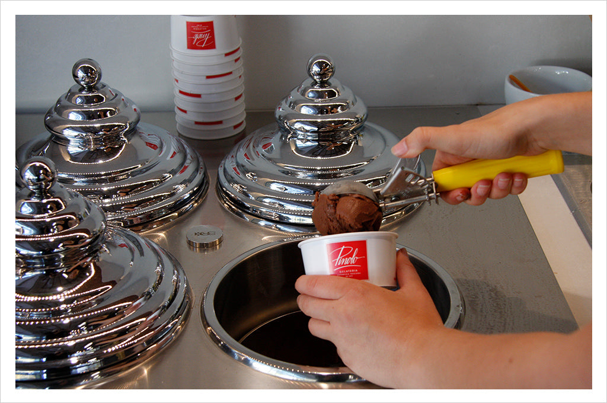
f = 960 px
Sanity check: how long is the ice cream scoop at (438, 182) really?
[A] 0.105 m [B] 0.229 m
B
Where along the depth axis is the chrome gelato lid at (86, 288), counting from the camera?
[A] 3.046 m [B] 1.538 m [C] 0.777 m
C
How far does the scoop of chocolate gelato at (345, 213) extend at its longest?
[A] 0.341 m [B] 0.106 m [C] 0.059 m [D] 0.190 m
C
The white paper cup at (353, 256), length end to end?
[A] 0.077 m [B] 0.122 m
A
